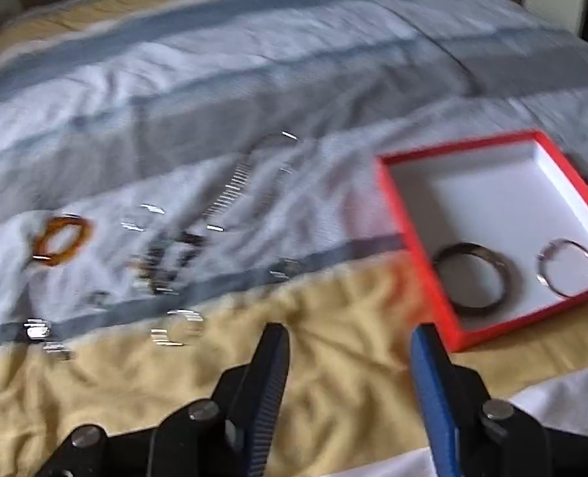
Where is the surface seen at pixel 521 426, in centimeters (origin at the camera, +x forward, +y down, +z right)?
(6.7, 4.0, 4.5)

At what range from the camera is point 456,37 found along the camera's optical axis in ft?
2.195

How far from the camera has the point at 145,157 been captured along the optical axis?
0.518 metres

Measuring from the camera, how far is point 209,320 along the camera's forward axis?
34.1cm

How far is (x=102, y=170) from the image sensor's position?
1.703ft

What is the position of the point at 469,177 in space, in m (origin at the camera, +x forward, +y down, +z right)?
(0.410, -0.068, 0.191)

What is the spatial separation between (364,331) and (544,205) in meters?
0.244

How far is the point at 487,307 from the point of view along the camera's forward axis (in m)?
0.311

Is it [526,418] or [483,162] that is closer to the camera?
[526,418]

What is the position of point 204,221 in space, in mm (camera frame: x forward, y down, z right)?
(423, -18, -96)

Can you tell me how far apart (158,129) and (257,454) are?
1.862 feet

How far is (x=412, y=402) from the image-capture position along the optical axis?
267 mm

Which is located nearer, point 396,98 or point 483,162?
point 483,162

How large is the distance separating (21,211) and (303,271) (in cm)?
42.8

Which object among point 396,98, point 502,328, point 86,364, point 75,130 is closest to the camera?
point 502,328

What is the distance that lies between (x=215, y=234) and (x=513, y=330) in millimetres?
293

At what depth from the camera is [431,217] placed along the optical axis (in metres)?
0.384

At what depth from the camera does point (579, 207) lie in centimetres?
34.9

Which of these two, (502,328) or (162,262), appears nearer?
(502,328)

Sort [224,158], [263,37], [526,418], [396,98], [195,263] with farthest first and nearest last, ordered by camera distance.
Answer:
[263,37], [396,98], [224,158], [195,263], [526,418]

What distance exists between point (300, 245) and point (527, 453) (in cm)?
32.8

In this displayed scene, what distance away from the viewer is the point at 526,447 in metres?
0.061

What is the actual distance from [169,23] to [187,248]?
0.873 meters
